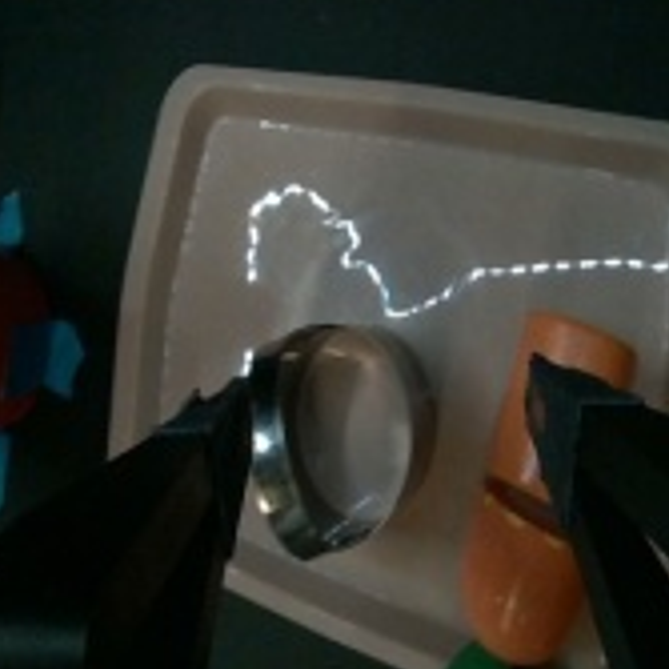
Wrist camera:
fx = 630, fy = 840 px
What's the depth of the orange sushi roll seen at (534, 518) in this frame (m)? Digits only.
0.161
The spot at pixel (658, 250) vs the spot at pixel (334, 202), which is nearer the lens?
spot at pixel (658, 250)
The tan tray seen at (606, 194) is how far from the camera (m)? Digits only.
0.181
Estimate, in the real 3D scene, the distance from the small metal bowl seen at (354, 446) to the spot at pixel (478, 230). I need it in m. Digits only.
0.065
